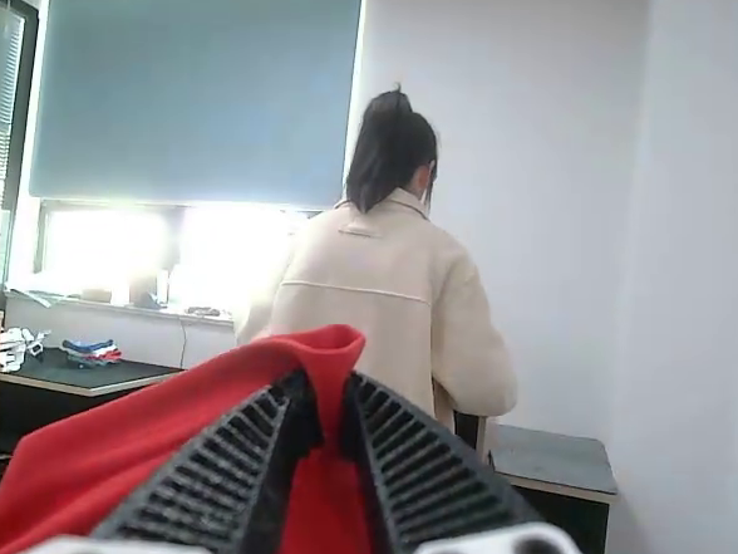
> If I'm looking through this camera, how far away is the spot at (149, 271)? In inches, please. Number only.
91.6
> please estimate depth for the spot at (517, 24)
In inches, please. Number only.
69.8
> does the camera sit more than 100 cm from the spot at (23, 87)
Yes.
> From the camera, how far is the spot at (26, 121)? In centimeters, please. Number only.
250.5
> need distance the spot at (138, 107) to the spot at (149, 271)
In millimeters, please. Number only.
668
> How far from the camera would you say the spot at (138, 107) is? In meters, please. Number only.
2.316
